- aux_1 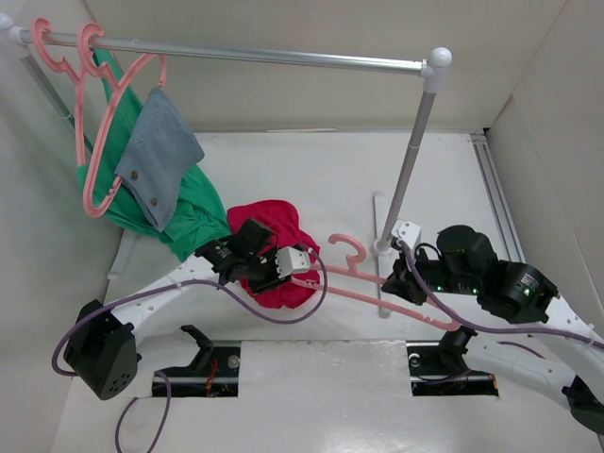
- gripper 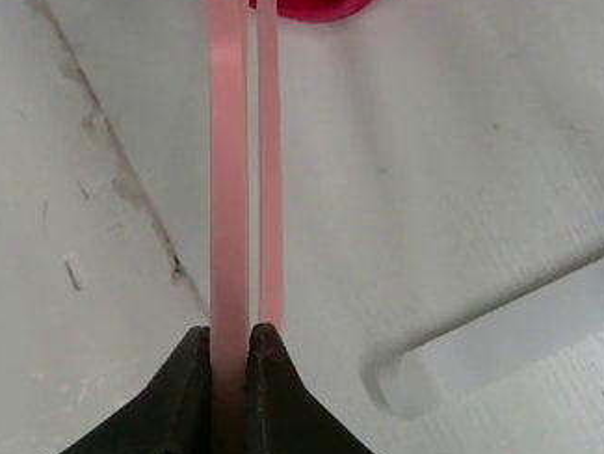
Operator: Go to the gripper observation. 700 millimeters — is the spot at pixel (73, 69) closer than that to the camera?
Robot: Yes
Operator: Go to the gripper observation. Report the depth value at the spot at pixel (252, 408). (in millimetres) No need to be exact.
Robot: 99 millimeters
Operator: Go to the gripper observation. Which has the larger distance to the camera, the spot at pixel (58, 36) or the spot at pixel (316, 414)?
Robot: The spot at pixel (58, 36)
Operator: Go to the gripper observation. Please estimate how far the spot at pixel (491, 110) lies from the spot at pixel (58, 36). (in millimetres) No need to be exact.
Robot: 237 millimeters
